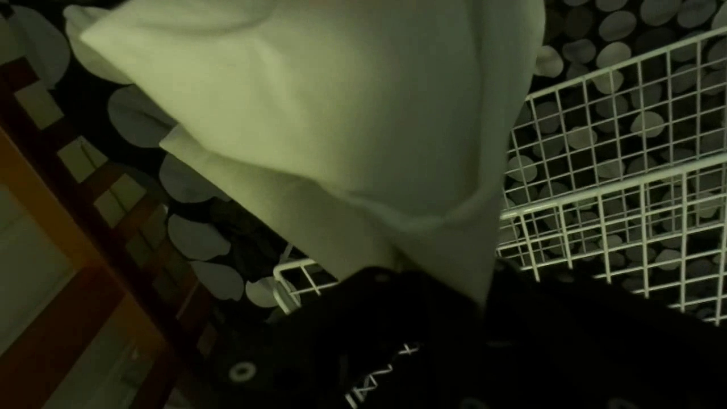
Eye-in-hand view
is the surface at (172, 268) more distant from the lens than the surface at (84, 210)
Yes
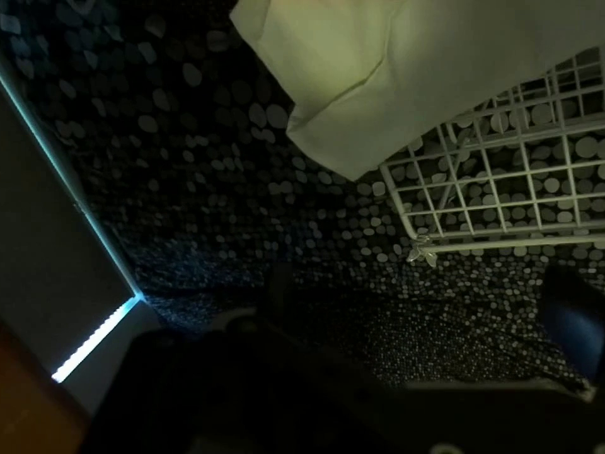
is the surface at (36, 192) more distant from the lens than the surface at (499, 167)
Yes
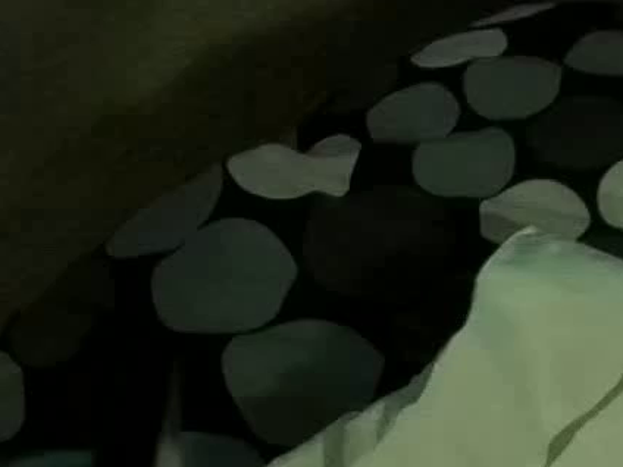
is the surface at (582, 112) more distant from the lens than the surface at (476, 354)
Yes
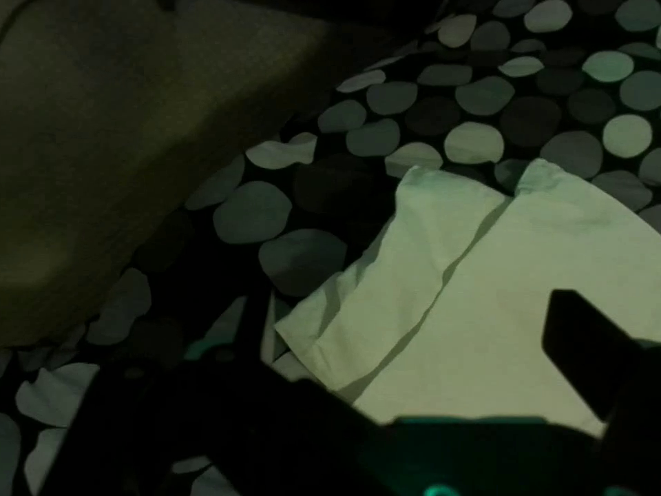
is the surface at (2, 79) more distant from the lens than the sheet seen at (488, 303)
Yes
